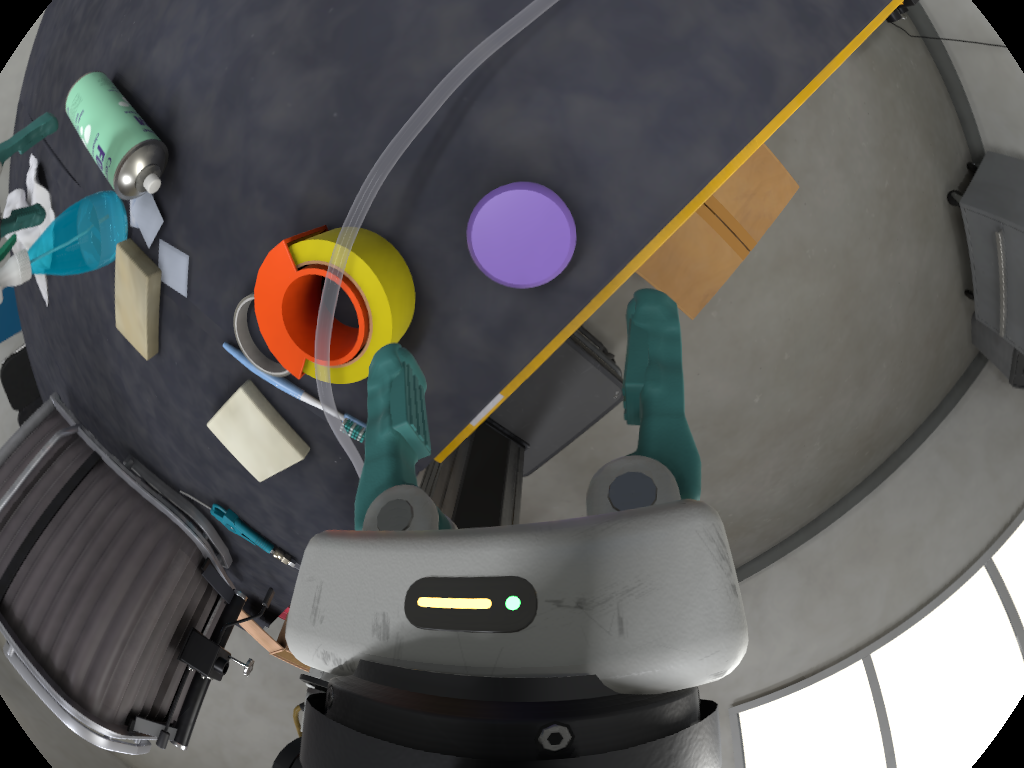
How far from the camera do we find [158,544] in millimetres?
403

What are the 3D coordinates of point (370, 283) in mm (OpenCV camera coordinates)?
(-87, -62, 206)

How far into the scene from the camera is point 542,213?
183mm

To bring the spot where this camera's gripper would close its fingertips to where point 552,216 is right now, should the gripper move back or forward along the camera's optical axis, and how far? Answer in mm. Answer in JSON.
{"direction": "forward", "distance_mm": 62}

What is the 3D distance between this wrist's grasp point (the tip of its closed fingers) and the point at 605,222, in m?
0.152

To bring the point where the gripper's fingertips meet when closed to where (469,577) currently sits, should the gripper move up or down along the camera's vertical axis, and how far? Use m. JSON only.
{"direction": "down", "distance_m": 0.042}

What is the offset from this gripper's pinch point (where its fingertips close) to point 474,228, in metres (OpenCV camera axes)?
(-0.023, -0.073, 0.068)

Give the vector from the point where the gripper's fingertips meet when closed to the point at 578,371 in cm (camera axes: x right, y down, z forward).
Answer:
(15.9, -1.5, 74.2)

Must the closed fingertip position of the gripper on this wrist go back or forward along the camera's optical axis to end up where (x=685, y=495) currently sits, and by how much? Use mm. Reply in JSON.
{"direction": "back", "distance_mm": 61}

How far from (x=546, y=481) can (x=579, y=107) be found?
1.377 meters

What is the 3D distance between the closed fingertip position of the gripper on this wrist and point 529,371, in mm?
211

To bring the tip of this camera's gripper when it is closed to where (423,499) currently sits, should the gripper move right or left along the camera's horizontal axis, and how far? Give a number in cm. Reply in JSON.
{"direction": "left", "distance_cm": 2.1}

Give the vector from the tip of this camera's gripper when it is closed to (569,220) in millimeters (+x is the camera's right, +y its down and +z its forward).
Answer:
(30, -76, 64)

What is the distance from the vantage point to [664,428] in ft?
0.239

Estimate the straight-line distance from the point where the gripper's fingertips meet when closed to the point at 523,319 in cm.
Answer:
14.9

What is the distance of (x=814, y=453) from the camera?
127.4 cm

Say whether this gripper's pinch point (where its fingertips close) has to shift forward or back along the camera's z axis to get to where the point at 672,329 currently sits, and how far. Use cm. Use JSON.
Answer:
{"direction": "back", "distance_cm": 2.9}

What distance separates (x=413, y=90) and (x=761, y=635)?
2.560 meters

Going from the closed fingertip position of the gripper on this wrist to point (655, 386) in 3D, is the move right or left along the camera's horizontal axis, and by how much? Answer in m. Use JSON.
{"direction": "right", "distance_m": 0.032}

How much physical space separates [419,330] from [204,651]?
0.808 metres
